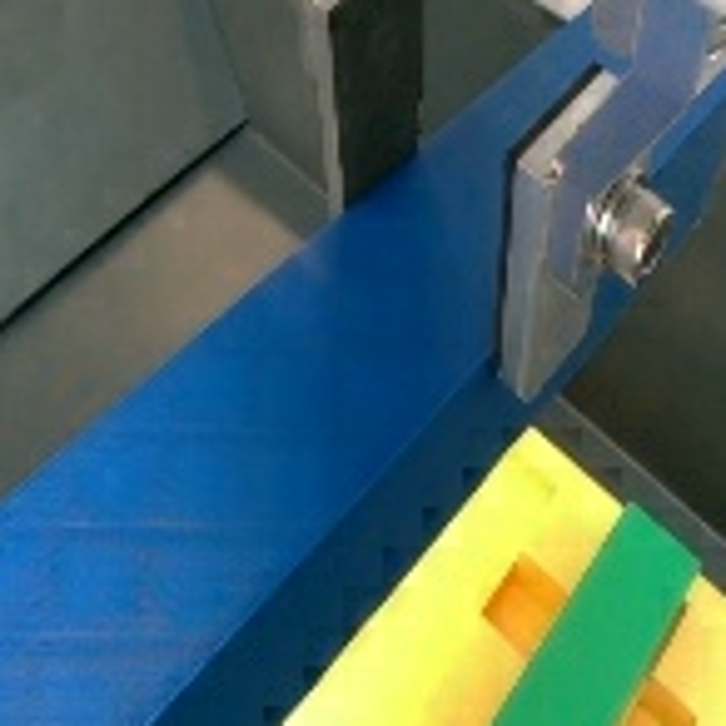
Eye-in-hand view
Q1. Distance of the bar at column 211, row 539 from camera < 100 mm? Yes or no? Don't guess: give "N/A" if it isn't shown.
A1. no

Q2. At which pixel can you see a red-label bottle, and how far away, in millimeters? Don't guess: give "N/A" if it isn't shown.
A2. N/A

